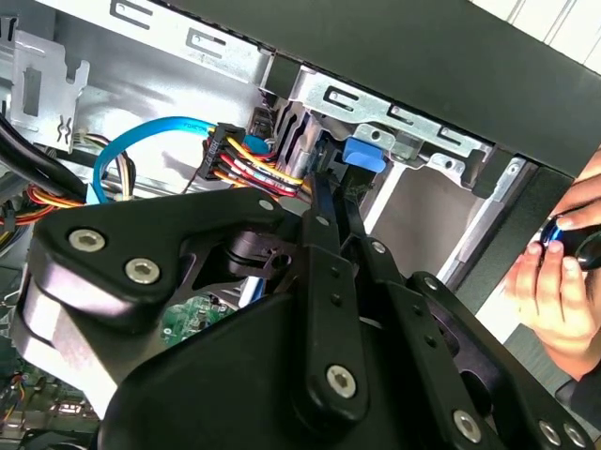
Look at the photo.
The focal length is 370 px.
Query: Depth reading at the spot at (234,351) in m? Number only.
Result: 0.068
Query: How far is the spot at (436,300) from where the picture was taken in m? Number only.
Result: 0.109
Query: How far does the spot at (60,217) lie from the point of view of this shot in m? Number only.
Result: 0.071
Query: Can you tell me whether the spot at (18,427) or the spot at (518,22) is closer to the camera?
Result: spot at (518,22)
Query: Estimate the distance between the camera and the spot at (577,264). Measure in m. Number only.
Result: 0.341
Query: Tell me how far into the scene the spot at (439,256) sits, measured from the camera. Measure in m. Number only.
Result: 0.205
Query: The spot at (436,300) is how far from the spot at (518,22) in m? Number only.
Result: 0.282
